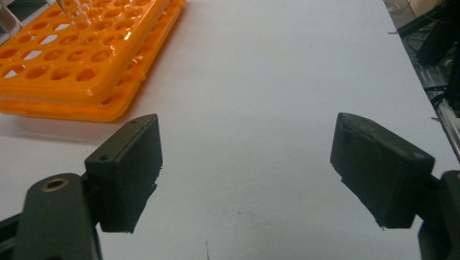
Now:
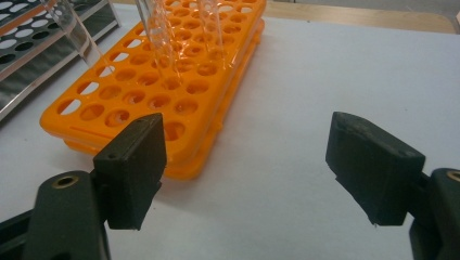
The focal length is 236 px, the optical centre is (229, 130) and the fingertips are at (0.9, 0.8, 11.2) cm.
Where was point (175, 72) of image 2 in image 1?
[93, 31]
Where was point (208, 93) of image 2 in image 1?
[123, 42]
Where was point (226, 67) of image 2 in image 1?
[141, 21]
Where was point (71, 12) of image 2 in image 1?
out of view
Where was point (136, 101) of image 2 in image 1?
[56, 57]
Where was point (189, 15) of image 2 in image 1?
out of view
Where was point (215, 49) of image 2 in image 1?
[131, 8]
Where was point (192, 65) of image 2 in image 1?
[111, 24]
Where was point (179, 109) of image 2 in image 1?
[96, 59]
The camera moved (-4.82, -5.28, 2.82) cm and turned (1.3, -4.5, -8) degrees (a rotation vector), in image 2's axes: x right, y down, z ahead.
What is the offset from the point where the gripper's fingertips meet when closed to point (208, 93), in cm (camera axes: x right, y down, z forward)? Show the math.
In image 1: (123, 42)
Lens distortion: small
Corrected for the turn = (123, 42) rotated by (-1.3, 4.5, 8) degrees = (158, 38)
Disparity in y = 38 - 93 = -55 px
Pixels from centre = 38 - 130 = -92 px
Depth = (focal length * move down - pixels from centre * move ahead) / disparity = (236 * (-5.28) - (-92) * 2.82) / (-55) = (-1246.08 - (-259.44)) / (-55) = -986.64 / (-55) = 17.9 cm
Right of the camera = (x - centre x) * depth / focal length = (208 - 229) * 17.9 / 236 = -1.6 cm
Down from the camera = (y - centre y) * depth / focal length = (93 - 130) * 17.9 / 236 = -2.8 cm
Offset = (right, down, depth) - fingertips = (-1.6, -2.8, 17.9) - (0.9, 0.8, 11.2) = (-2.5, -3.6, 6.7) cm
Would the fingertips close on that exact spot? no
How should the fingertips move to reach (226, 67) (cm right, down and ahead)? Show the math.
In image 1: (141, 21)
Lens distortion: small
Corrected for the turn = (141, 21) rotated by (-1.3, 4.5, 8) degrees = (177, 20)
Disparity in x = 177 - 226 = -49 px
Pixels from centre = 177 - 229 = -52 px
Depth = (focal length * move right - pixels from centre * move ahead) / disparity = (236 * (-4.82) - (-52) * 2.82) / (-49) = (-1137.52 - (-146.64)) / (-49) = -990.88 / (-49) = 20.2 cm
Right of the camera = (x - centre x) * depth / focal length = (226 - 229) * 20.2 / 236 = -0.3 cm
Down from the camera = (y - centre y) * depth / focal length = (67 - 130) * 20.2 / 236 = -5.4 cm
Offset = (right, down, depth) - fingertips = (-0.3, -5.4, 20.2) - (0.9, 0.8, 11.2) = (-1.2, -6.2, 9.0) cm
Would the fingertips close on that exact spot? no
